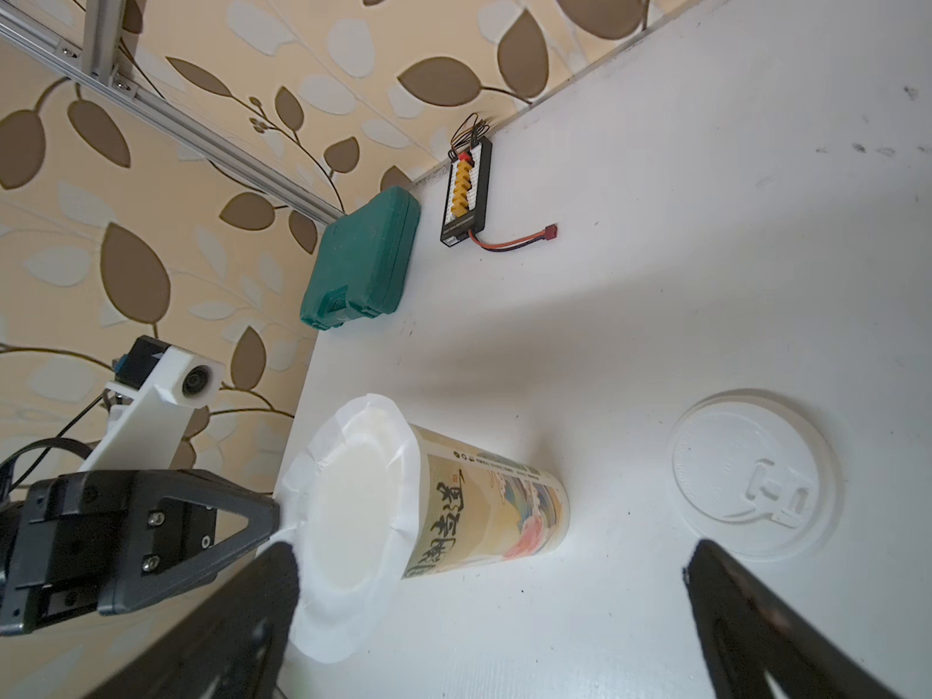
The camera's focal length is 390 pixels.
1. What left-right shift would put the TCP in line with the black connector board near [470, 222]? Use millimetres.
left: 18 mm
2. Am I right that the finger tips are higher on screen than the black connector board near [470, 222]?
no
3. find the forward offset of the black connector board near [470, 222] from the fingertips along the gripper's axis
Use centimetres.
43.5 cm
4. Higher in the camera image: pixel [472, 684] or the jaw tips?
the jaw tips
